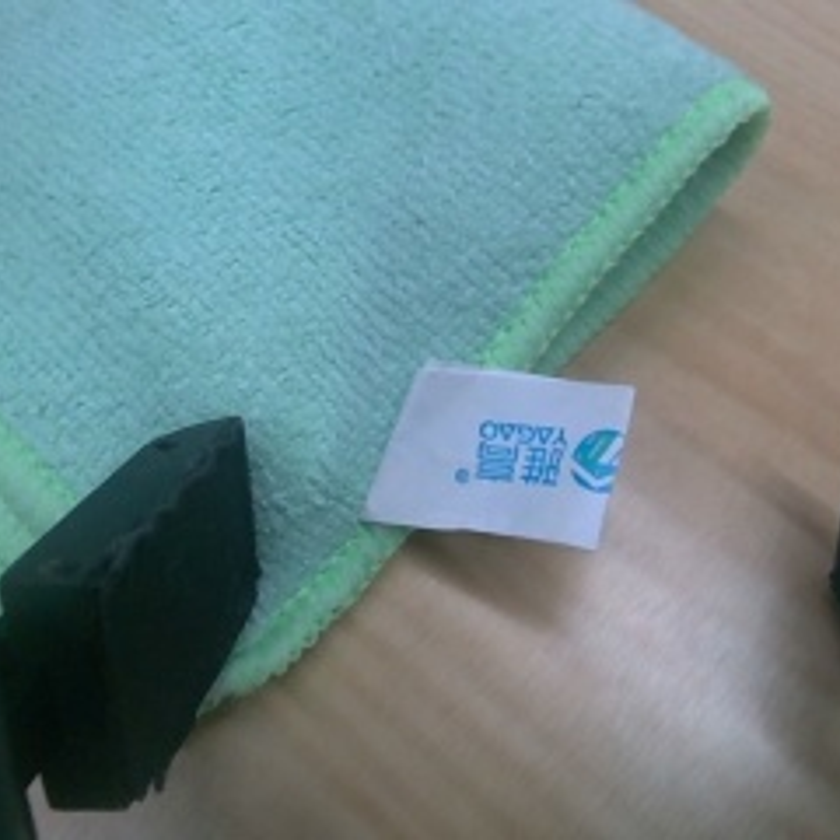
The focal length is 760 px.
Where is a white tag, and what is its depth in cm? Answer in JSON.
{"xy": [505, 439], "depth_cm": 8.8}
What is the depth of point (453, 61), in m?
0.099
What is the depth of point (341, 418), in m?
0.093
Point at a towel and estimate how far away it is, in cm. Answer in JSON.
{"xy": [211, 204], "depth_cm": 10.2}
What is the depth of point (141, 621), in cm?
6.5
